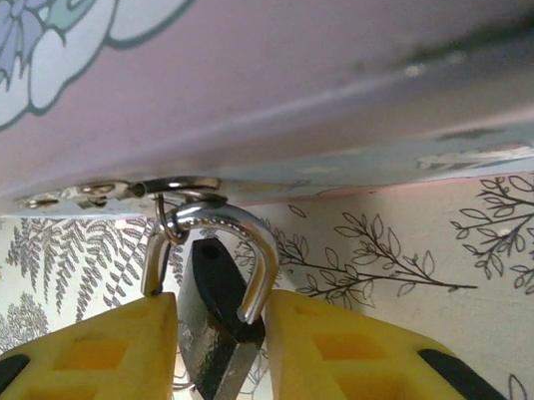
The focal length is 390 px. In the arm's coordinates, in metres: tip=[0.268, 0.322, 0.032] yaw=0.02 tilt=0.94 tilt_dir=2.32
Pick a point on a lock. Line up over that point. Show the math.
Lock: pixel (213, 340)
Spot straight below the gripper: (222, 308)
Offset right in the picture: about 0.000 m
Offset up in the picture: about -0.006 m
Picture right, in the arm's axes = (cos(yaw), sin(yaw)) = (cos(0.02), sin(0.02)) = (1.000, 0.020)
Picture up, in the arm's axes = (-sin(yaw), cos(yaw)) = (-0.020, 1.000)
Move = offset right * picture right + offset up * picture up = 0.000 * (1.000, 0.020) + (-0.006) * (-0.020, 1.000) = (0.000, -0.006) m
Goal = tip + move = (0.268, 0.322) + (0.000, -0.006) = (0.268, 0.316) m
Distance to move = sqrt(0.000^2 + (-0.006)^2) = 0.006 m
Lined up to begin with (within 0.02 m)? 0.006 < 0.02, so yes
